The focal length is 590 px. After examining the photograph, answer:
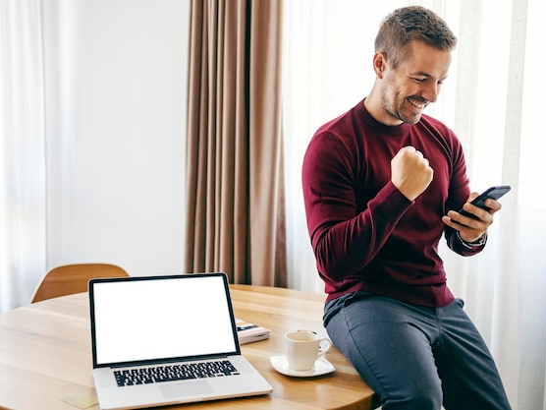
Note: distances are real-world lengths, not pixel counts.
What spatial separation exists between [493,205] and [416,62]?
0.39 m

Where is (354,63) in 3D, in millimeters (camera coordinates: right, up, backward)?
(324, 559, -2311)

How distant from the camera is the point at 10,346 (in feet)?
4.54

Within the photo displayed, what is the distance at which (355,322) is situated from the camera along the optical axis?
1.33m

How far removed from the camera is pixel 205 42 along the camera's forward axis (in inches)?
103

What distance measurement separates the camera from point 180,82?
9.54ft

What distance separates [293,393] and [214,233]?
1.55 m

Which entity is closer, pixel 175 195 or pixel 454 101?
pixel 454 101

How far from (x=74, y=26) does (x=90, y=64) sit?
0.23 m

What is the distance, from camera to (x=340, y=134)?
1.48 meters

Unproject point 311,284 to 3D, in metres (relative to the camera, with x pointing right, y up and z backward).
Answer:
(0.16, -0.33, -2.46)

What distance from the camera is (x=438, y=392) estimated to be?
1.17 metres

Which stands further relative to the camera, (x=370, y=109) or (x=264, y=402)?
(x=370, y=109)

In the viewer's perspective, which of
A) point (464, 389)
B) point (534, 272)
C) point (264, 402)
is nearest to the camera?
point (264, 402)

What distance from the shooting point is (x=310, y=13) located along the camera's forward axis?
2.40 metres

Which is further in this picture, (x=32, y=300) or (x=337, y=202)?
(x=32, y=300)

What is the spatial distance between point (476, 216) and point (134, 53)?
2147 millimetres

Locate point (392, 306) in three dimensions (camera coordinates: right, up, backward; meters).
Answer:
(0.28, -0.24, -1.37)

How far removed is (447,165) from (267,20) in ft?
3.74

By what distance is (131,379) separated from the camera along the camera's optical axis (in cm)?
115

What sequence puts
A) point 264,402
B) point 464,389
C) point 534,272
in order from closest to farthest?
point 264,402, point 464,389, point 534,272

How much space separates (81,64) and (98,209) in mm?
794

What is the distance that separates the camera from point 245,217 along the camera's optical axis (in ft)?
8.31
